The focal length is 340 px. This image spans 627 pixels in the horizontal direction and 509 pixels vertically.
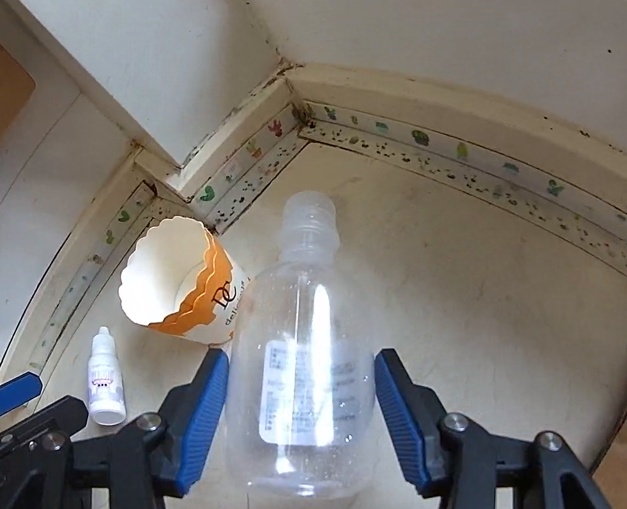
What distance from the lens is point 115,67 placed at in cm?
13.5

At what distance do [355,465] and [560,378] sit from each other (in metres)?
0.091

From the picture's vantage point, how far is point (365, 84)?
6.73 inches

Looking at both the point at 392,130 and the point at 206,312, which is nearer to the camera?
the point at 206,312

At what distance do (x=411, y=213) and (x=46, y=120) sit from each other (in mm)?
250

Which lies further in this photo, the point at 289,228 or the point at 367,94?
the point at 367,94

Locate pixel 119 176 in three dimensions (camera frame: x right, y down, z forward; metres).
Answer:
(-0.155, -0.064, 0.236)

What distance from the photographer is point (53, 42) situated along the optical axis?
109 millimetres

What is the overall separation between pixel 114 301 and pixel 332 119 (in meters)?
0.208

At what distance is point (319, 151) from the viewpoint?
213 millimetres

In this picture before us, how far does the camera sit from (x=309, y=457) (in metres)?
0.089

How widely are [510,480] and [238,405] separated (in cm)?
8.5

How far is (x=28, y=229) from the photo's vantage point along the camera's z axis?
193mm

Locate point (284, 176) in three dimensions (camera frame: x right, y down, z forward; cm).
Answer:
(-1.9, -5.0, 21.4)

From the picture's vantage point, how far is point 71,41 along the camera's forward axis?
110mm

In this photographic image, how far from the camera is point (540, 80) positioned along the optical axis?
10.3 cm

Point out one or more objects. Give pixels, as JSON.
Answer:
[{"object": "clear plastic bottle", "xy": [303, 385]}]

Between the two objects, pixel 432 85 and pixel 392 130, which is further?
pixel 392 130
